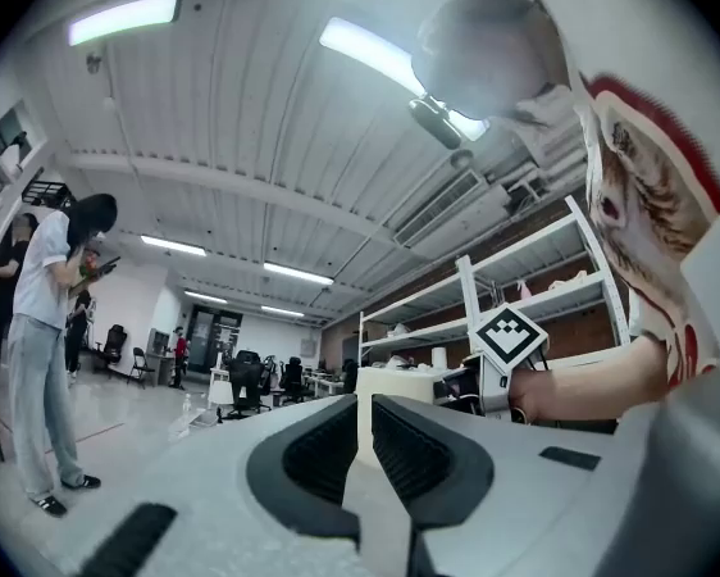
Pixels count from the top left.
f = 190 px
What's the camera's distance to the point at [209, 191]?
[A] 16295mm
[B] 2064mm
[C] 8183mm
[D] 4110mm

B

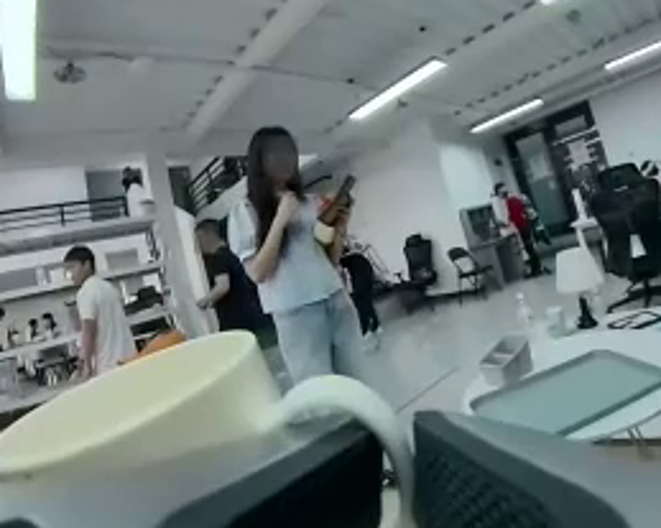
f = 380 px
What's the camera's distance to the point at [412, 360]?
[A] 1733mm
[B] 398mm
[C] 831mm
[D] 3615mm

D

